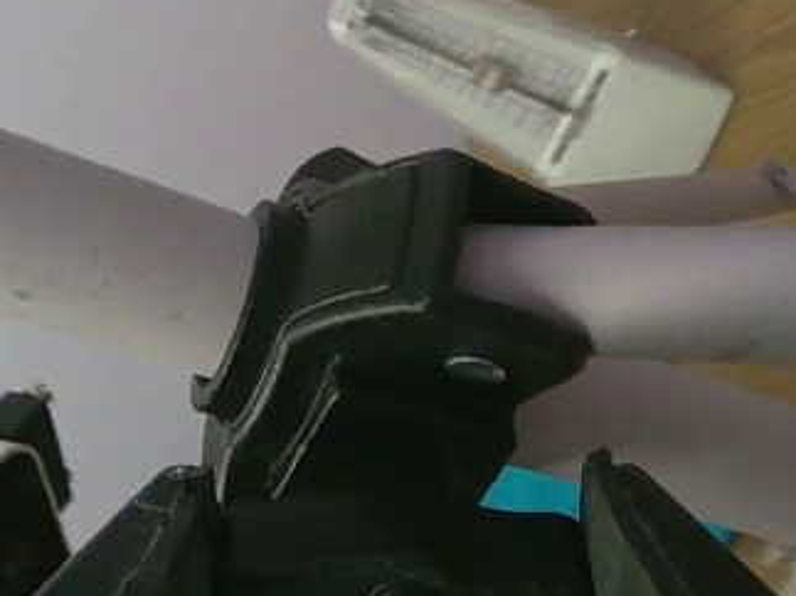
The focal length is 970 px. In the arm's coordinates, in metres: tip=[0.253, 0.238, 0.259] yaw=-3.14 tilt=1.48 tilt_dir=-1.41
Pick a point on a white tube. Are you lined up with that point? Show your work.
White tube: at (765, 469)
Going straight down, the gripper lands at: (402, 522)
Offset right in the picture ≈ 0.000 m
Offset up in the picture ≈ 0.026 m
Picture right, in the arm's axes = (cos(yaw), sin(yaw)) = (cos(-3.14), sin(-3.14)) = (-1.000, -0.002)
Picture up, in the arm's axes = (-sin(yaw), cos(yaw)) = (0.002, -1.000)
Move = offset right * picture right + offset up * picture up = 0.000 * (-1.000, -0.002) + 0.026 * (0.002, -1.000) = (0.000, -0.026) m
Goal = tip + move = (0.253, 0.238) + (0.000, -0.026) = (0.253, 0.212) m
Length of the move = sqrt(0.000^2 + (-0.026)^2) = 0.026 m
Lined up (within 0.02 m)? 0.026 >= 0.02, so no
